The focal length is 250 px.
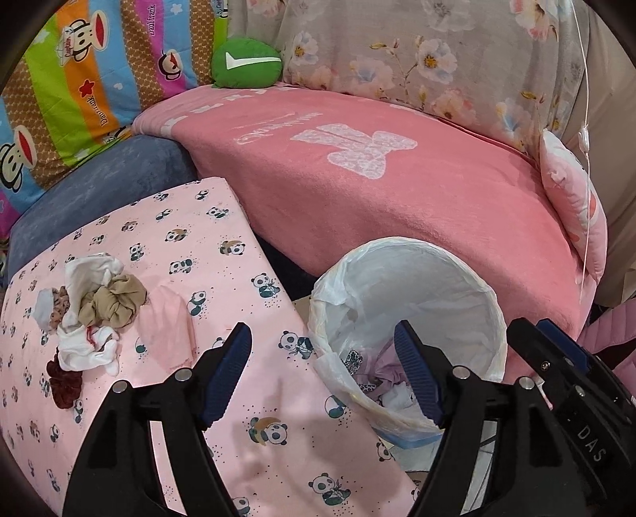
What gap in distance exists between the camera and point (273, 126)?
504 mm

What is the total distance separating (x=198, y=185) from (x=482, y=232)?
0.505 m

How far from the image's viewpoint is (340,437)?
17.4cm

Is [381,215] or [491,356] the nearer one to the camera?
[491,356]

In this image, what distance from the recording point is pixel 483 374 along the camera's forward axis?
218 millimetres

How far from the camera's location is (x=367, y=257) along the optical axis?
0.320 metres

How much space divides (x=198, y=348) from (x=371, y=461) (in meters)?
0.200

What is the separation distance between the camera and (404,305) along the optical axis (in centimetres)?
40.5

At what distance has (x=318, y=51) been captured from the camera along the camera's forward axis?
0.756 metres

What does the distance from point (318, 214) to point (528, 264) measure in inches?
14.80

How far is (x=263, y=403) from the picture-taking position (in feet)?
0.622

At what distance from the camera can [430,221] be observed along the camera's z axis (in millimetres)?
331

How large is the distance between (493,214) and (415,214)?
0.178m

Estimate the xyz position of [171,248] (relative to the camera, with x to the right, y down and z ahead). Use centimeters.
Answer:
(-21.5, -1.8, 29.8)

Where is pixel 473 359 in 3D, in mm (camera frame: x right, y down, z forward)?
(204, 134, 269)

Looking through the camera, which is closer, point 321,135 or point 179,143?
point 321,135

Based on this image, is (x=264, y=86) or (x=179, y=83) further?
(x=264, y=86)

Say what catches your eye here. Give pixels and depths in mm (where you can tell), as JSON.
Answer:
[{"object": "pink blanket", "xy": [397, 198], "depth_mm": 351}, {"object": "striped monkey fabric", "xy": [78, 79]}]
